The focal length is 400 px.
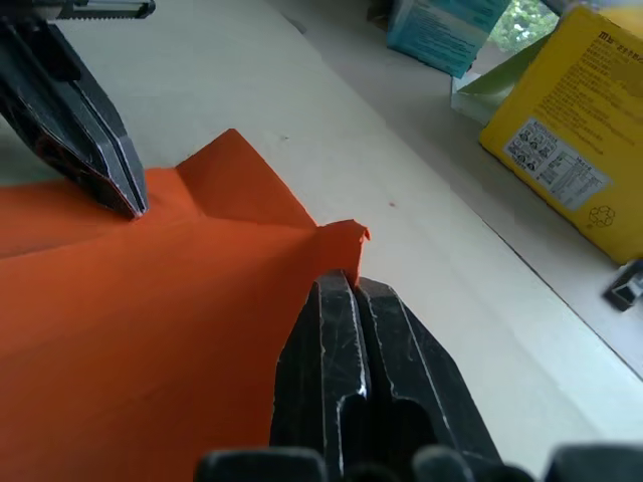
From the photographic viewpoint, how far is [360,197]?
21.7 centimetres

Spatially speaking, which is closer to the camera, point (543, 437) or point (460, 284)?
point (543, 437)

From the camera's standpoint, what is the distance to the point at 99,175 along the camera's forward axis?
0.471 ft

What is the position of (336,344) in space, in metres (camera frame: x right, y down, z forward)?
(0.002, 0.018, 0.066)

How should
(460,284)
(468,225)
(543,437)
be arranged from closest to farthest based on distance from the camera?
(543,437) → (460,284) → (468,225)

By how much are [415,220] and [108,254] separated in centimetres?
15.2

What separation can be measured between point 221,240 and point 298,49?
217mm

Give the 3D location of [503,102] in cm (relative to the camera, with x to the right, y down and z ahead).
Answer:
(12.8, -9.6, 27.7)

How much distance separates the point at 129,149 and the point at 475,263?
17.5cm

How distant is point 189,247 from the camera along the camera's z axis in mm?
152

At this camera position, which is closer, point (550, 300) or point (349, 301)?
point (349, 301)

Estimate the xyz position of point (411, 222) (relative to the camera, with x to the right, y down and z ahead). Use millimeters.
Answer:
(49, -9, 218)

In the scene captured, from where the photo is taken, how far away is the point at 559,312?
0.21 meters

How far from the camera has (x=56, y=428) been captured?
0.10 m

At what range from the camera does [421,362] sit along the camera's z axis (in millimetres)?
65

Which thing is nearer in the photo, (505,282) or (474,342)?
(474,342)

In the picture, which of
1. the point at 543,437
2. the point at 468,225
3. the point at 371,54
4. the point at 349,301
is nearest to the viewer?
the point at 349,301

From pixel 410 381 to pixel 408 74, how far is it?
13.36 inches

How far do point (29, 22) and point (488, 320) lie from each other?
0.22m

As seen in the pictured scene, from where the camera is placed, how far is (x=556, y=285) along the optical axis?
0.22 metres

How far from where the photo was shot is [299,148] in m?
0.23

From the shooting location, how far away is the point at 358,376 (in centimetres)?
6.0

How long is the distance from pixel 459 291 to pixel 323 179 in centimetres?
9.2
